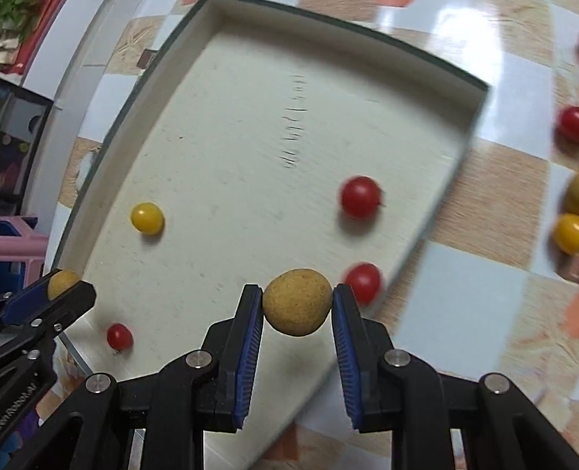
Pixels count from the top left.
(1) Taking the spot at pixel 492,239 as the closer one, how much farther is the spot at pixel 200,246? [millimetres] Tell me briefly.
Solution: Depth-wise, the spot at pixel 200,246 exceeds the spot at pixel 492,239 by 53mm.
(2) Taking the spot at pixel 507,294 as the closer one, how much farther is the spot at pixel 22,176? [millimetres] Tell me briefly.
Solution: Depth-wise, the spot at pixel 22,176 exceeds the spot at pixel 507,294 by 971mm.
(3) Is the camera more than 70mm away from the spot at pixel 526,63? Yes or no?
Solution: yes
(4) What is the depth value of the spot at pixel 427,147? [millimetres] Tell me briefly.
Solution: The spot at pixel 427,147 appears at a camera distance of 173mm.
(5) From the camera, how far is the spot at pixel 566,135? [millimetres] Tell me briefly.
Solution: The spot at pixel 566,135 sits 139mm from the camera.
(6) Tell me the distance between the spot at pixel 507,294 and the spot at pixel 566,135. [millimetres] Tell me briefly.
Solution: Going straight from the spot at pixel 507,294 to the spot at pixel 566,135 covers 100mm.
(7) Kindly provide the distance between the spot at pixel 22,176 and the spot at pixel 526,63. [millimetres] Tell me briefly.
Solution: Straight-line distance, the spot at pixel 22,176 to the spot at pixel 526,63: 1657mm.
